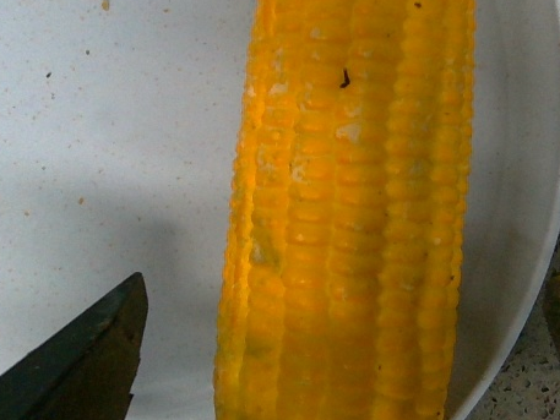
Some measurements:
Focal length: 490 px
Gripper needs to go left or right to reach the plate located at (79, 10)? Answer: left
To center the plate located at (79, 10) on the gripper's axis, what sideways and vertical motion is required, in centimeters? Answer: left by 6.4 / up by 4.4
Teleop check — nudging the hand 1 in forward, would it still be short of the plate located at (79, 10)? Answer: Yep
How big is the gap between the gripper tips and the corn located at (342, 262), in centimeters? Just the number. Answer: 2.0
